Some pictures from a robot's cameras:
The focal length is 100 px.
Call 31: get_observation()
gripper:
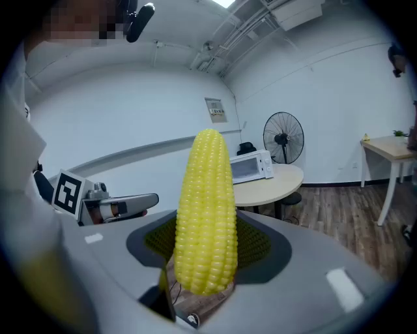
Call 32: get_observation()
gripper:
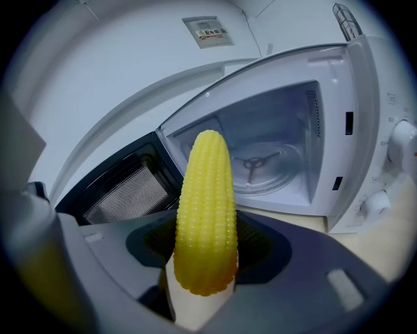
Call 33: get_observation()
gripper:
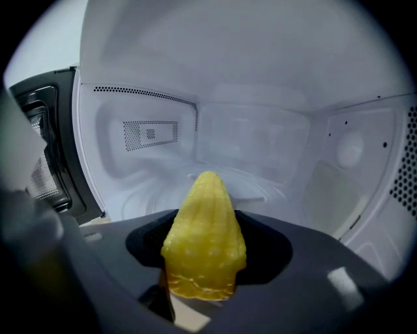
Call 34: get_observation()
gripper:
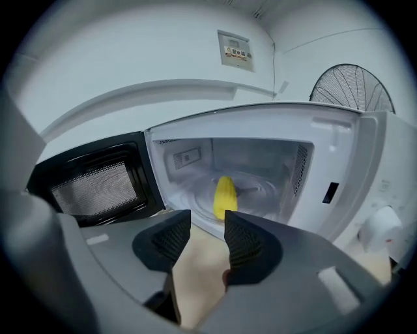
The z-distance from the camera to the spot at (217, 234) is eighteen centimetres.
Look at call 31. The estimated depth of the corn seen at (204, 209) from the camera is eight centimetres.
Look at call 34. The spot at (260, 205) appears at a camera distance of twenty-two centimetres.
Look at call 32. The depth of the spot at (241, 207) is twenty-three centimetres.
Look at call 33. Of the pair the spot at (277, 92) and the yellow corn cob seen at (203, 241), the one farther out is the spot at (277, 92).
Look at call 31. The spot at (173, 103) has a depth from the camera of one hundred thirty-nine centimetres.
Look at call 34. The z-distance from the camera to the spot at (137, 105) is seventy-six centimetres.
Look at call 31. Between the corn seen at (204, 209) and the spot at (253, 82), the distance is two hundred fifty-four centimetres.
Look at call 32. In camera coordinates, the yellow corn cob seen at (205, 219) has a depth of seven centimetres.
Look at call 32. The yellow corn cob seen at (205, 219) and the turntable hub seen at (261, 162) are twenty-six centimetres apart.
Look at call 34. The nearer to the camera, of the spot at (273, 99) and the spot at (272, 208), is the spot at (272, 208).
